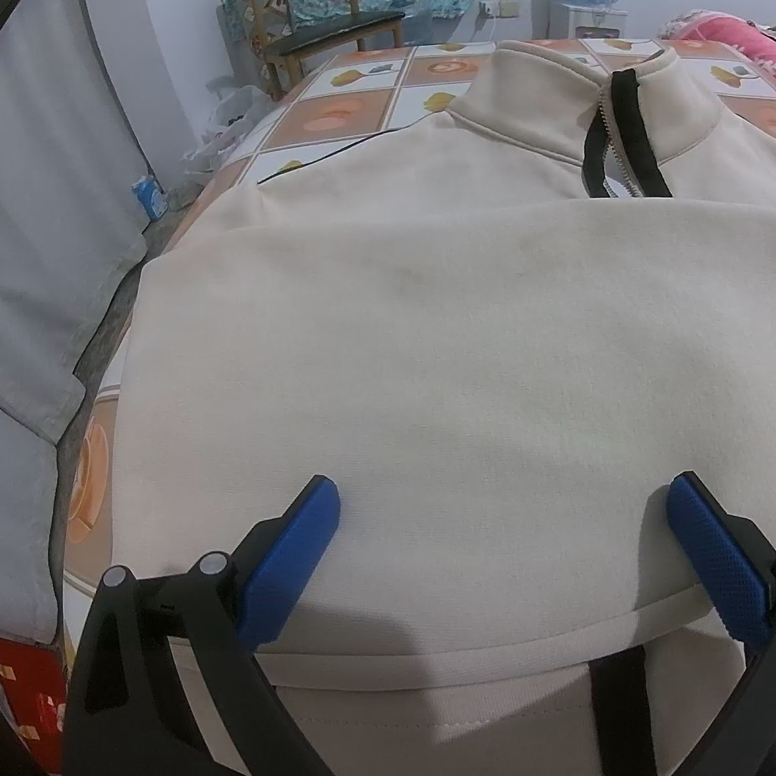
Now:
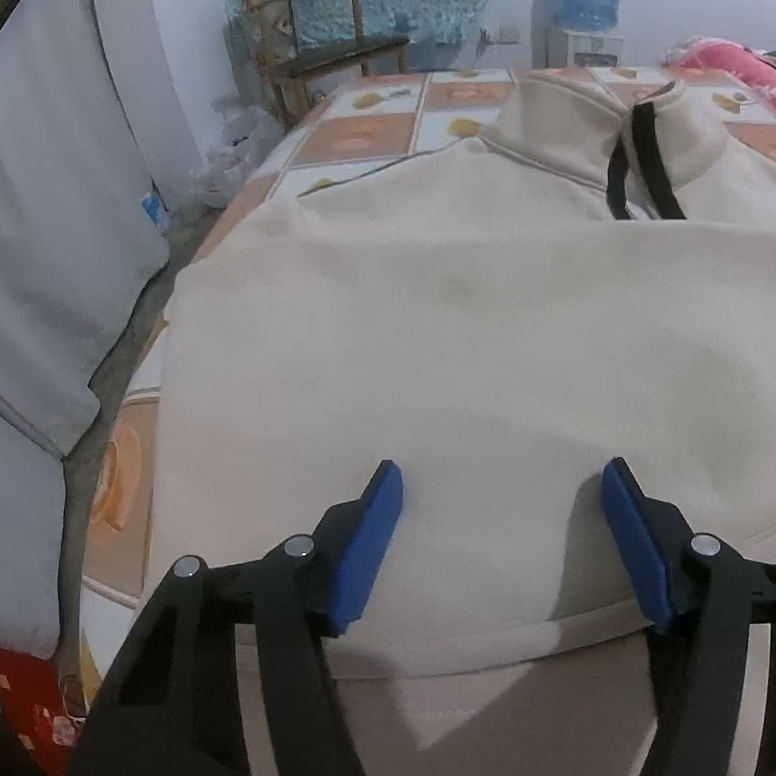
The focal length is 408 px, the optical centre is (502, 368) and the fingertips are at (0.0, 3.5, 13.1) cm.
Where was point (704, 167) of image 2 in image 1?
[694, 140]
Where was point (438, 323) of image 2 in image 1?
[387, 314]
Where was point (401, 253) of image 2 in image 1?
[354, 237]
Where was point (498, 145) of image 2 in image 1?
[467, 120]
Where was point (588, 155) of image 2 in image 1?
[563, 127]
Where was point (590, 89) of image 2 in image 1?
[569, 58]
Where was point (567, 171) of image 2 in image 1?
[540, 145]
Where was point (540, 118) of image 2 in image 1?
[511, 89]
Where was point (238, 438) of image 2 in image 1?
[185, 441]
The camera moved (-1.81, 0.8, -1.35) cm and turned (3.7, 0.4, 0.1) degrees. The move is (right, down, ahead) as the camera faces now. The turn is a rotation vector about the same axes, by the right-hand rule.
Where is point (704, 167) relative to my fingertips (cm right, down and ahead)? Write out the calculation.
Same point in image 1: (694, 140)
Lens distortion: too large to triangulate
Depth by eye ≈ 21.6 cm
Right of the camera ≈ 13.0 cm
Down from the camera ≈ -13.0 cm
Offset = (right, down, depth) − fingertips = (13.0, -13.0, 21.6) − (0.0, 3.5, 13.1) = (13.0, -16.5, 8.5) cm
Is that point where the fingertips would close? no
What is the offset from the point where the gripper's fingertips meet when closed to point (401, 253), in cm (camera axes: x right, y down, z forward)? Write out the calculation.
Same point in image 1: (354, 237)
Lens distortion: too large to triangulate
Depth by eye ≈ 17.1 cm
Right of the camera ≈ -4.5 cm
Down from the camera ≈ -5.1 cm
Offset = (right, down, depth) − fingertips = (-4.5, -5.1, 17.1) − (0.0, 3.5, 13.1) = (-4.5, -8.6, 4.0) cm
Is that point where the fingertips would close? no
